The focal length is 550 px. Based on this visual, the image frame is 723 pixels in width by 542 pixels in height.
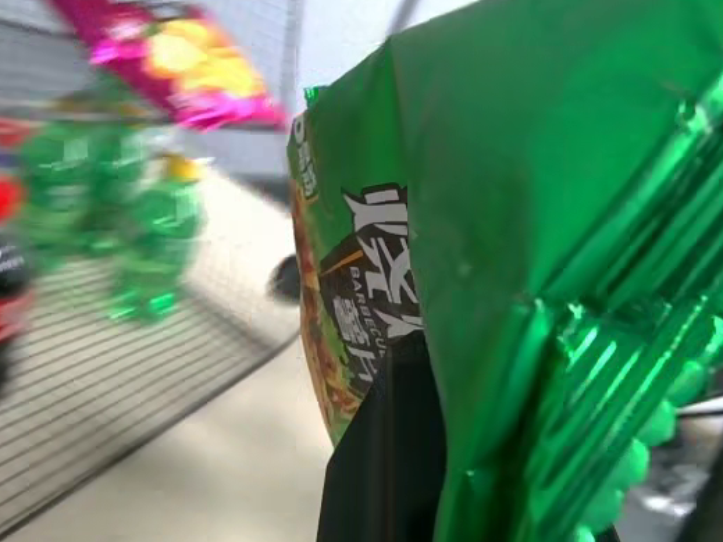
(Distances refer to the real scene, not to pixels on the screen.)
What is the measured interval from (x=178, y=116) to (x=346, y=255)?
296 millimetres

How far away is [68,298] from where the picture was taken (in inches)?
19.08

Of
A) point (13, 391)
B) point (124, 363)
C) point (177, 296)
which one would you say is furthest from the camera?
point (177, 296)

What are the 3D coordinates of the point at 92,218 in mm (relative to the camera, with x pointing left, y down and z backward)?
(239, -46, -497)

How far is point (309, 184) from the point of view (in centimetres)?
14.1

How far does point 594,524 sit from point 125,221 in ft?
1.666

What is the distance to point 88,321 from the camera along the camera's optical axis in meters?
0.468

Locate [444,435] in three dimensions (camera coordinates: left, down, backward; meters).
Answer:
(-0.010, 0.020, -0.065)

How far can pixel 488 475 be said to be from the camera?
0.194ft

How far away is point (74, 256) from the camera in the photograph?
51.3cm

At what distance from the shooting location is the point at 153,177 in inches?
18.44

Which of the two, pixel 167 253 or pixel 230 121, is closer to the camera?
pixel 230 121

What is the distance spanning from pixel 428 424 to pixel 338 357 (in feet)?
0.267

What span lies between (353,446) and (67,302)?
483 mm

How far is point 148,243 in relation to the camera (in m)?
0.465

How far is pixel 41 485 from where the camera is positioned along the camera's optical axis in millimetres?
329

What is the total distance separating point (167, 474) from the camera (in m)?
0.369

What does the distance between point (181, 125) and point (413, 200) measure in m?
0.334

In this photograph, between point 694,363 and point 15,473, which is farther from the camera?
point 15,473

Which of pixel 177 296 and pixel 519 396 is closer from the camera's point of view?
pixel 519 396

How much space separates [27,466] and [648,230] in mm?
388

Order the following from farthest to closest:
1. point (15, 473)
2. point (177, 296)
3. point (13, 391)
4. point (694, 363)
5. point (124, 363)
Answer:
1. point (177, 296)
2. point (124, 363)
3. point (13, 391)
4. point (15, 473)
5. point (694, 363)

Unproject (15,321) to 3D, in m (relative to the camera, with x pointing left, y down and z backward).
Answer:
(0.208, 0.031, -0.334)
